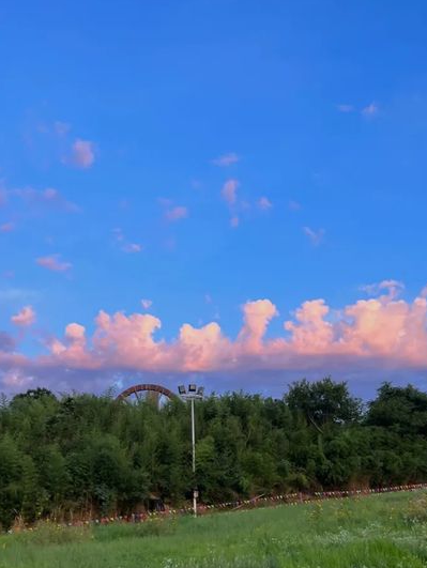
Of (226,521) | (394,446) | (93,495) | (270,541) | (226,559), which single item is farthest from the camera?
(394,446)

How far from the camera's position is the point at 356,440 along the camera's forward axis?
94.2 ft

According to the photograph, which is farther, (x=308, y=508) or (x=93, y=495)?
(x=93, y=495)

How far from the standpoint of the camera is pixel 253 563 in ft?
18.8

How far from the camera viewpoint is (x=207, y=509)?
68.4 ft

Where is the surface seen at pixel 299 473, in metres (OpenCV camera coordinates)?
(3.71, 8.30, 25.65)

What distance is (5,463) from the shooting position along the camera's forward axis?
16186mm

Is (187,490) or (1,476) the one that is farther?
(187,490)

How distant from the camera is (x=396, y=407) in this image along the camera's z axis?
3501 cm

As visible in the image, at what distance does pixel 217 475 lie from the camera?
22287 millimetres

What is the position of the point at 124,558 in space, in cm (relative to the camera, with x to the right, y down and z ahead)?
(-114, 355, 757)

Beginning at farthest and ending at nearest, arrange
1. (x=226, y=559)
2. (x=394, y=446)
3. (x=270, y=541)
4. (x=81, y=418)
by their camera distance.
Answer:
1. (x=394, y=446)
2. (x=81, y=418)
3. (x=270, y=541)
4. (x=226, y=559)

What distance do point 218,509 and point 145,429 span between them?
3955 millimetres

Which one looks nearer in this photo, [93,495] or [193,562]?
[193,562]

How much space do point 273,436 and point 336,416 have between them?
7.44 metres

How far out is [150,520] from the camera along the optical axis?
14.1 m

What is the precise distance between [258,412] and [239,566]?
23.2 meters

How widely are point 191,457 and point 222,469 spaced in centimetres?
128

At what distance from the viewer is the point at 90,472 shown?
18388 mm

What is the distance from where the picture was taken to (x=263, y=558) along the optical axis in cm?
611

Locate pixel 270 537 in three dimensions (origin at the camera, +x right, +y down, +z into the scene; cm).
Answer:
(83, 373, 859)

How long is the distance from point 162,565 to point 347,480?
22.9m

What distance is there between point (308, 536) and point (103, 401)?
17.0 metres
